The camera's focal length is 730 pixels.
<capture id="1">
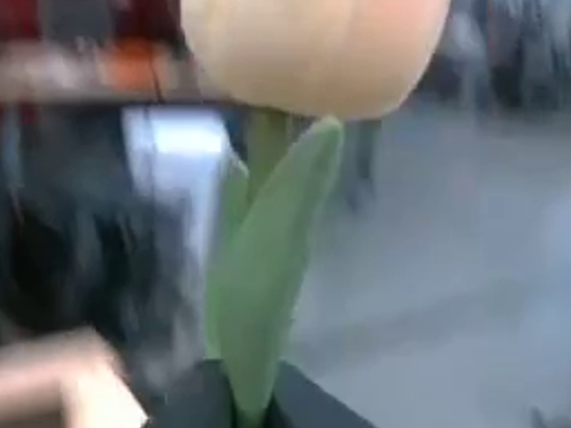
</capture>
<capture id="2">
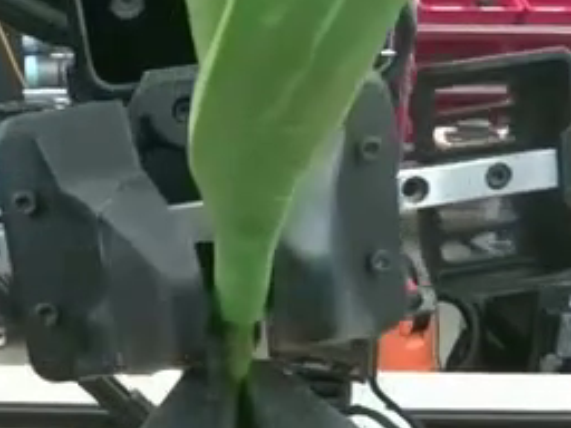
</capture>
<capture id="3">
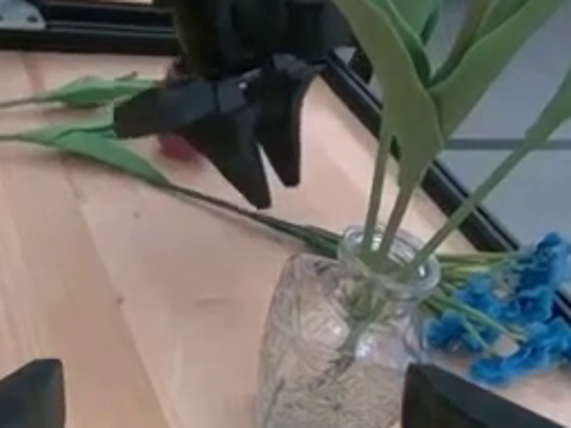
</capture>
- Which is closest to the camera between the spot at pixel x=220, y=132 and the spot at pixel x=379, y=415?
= spot at pixel x=379, y=415
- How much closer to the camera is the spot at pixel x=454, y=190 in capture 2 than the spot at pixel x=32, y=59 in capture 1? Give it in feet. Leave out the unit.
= 10.7
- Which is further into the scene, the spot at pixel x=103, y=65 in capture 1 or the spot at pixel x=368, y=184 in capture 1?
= spot at pixel x=368, y=184 in capture 1
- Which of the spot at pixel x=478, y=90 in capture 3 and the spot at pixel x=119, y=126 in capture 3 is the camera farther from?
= spot at pixel x=119, y=126 in capture 3
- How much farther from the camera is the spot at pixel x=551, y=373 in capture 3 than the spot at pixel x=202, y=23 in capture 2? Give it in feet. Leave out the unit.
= 1.4
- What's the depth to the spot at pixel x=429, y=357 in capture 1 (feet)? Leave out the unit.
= 9.3
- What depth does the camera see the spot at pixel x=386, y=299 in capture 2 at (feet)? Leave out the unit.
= 0.5
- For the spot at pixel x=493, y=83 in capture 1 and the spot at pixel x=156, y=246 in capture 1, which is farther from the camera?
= spot at pixel x=493, y=83 in capture 1
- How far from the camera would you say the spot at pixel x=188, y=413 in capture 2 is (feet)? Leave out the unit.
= 0.3
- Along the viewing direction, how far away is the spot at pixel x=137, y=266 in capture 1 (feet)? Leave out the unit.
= 7.8
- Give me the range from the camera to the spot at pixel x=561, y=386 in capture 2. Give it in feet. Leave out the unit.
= 2.6
